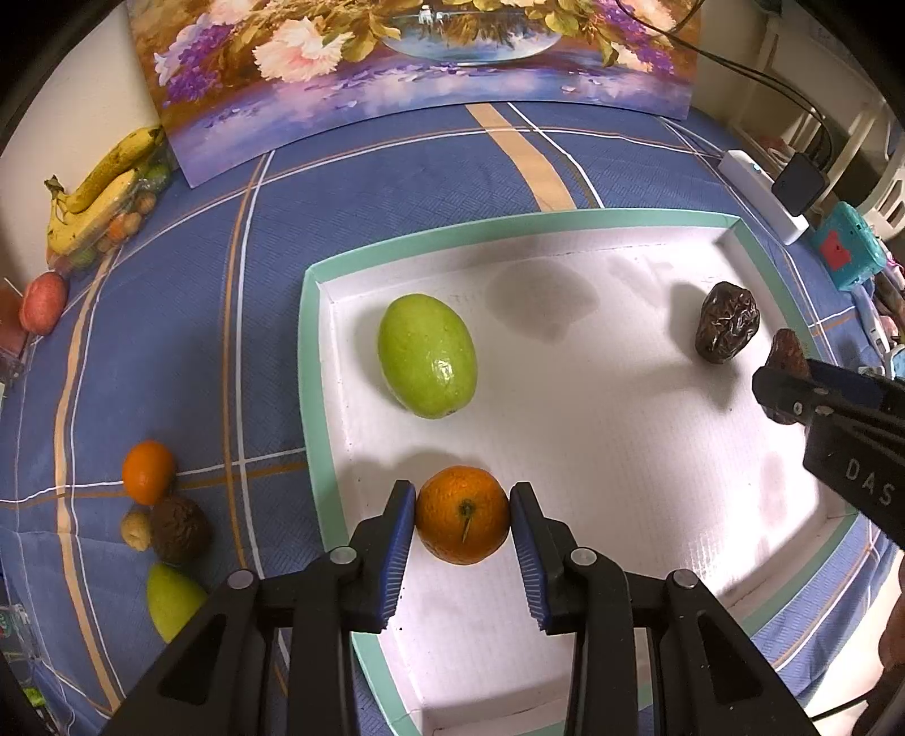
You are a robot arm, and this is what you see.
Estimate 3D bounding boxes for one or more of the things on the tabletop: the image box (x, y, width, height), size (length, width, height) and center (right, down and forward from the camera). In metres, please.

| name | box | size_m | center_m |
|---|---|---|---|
| green pear | [377, 294, 100, 125] | [0.045, 0.034, 0.036] | [-0.009, -0.001, 0.141] |

